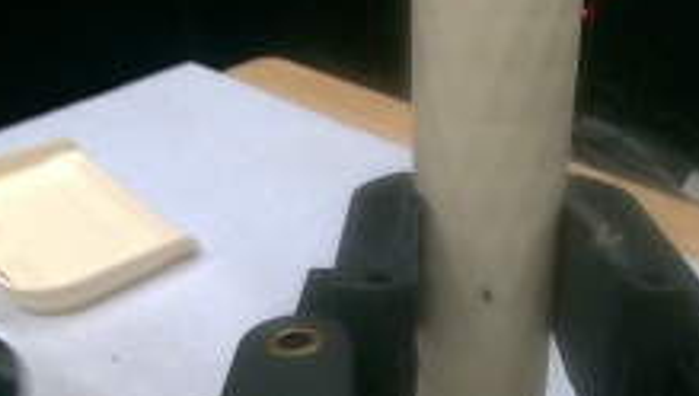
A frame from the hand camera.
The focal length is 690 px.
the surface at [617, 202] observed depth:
93 mm.
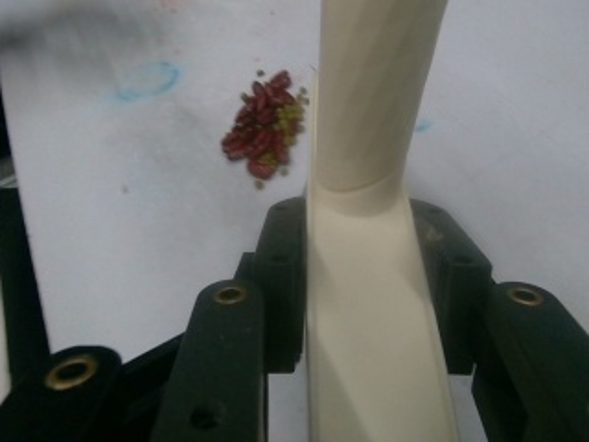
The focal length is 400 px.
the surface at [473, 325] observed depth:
77 mm.
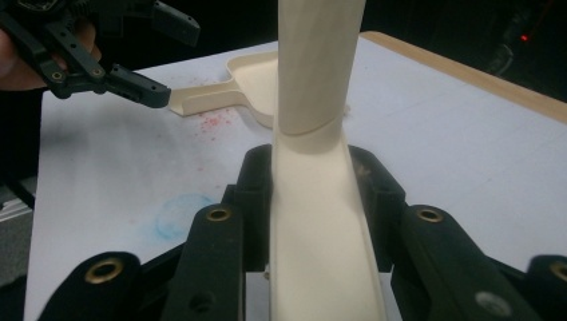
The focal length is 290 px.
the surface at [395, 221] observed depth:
80 mm.
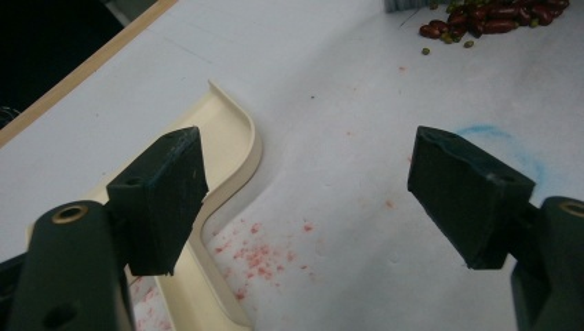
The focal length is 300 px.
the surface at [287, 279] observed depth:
154 mm.
